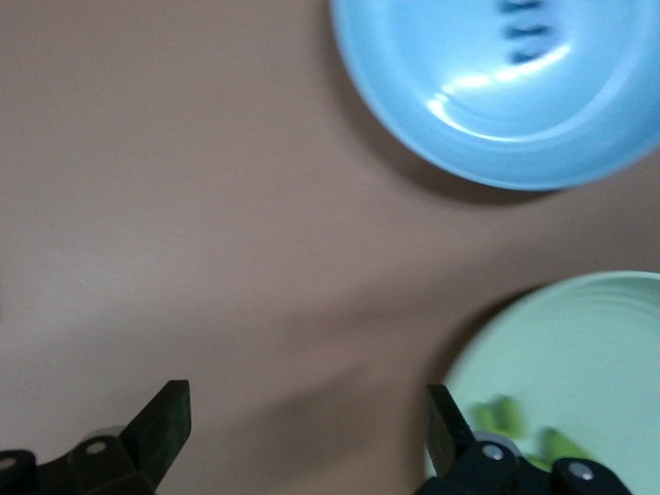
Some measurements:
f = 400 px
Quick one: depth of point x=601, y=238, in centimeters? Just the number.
22.8
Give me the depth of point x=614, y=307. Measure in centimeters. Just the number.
22.1
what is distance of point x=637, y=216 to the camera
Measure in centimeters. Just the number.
22.7
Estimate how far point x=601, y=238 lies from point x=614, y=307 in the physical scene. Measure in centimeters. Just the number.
4.0
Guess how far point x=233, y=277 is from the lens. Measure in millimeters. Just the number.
229
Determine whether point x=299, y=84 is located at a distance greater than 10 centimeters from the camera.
Yes.
